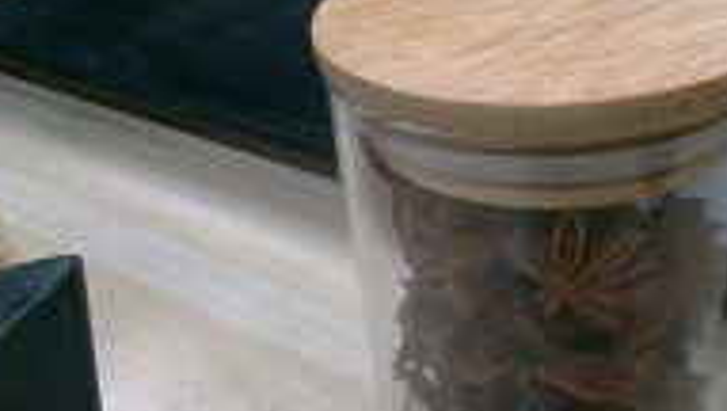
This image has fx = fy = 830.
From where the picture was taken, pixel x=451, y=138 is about 4.4 in away.
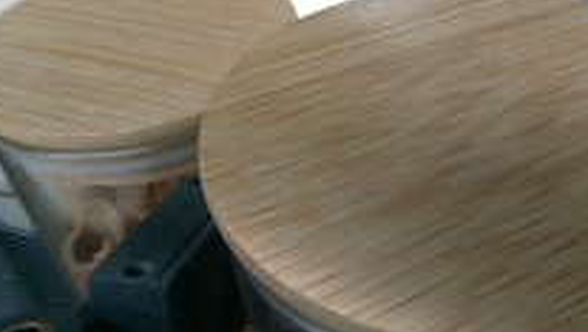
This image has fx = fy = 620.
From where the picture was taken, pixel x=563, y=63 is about 3.1 in away.
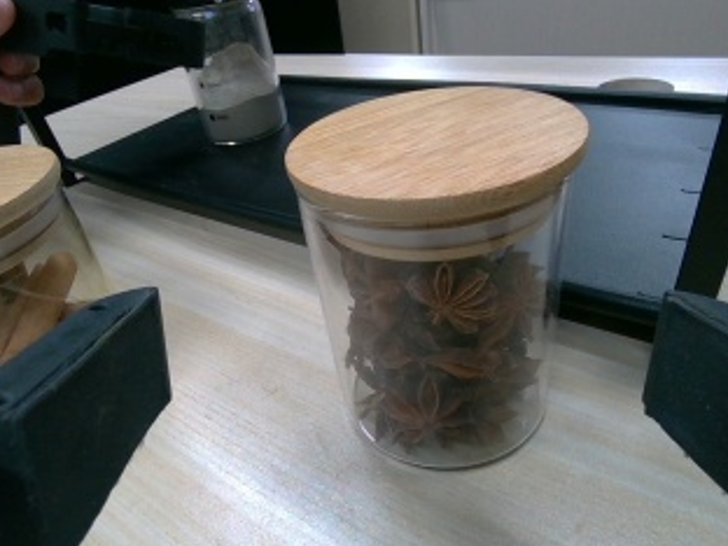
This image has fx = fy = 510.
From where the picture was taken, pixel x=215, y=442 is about 6.8 in away.
